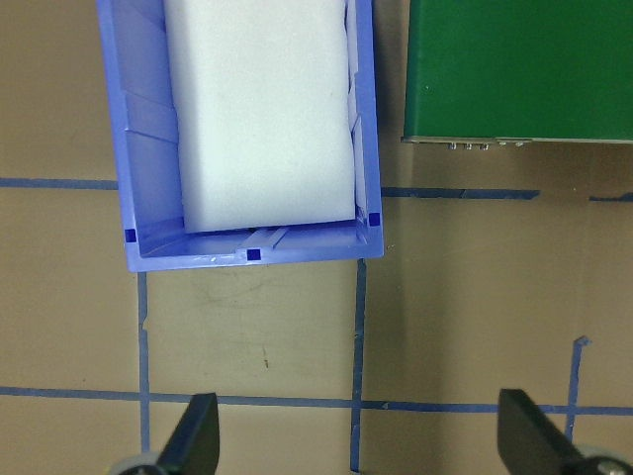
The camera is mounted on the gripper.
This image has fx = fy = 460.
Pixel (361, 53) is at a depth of 33.9 cm.
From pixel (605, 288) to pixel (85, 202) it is 57.0 cm.
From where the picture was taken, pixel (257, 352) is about 51.5 cm away.
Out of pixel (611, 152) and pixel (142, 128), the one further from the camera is pixel (611, 152).
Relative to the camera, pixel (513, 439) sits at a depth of 13.0 cm.
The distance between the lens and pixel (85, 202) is 49.8 cm.
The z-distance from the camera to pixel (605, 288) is 49.1 cm.
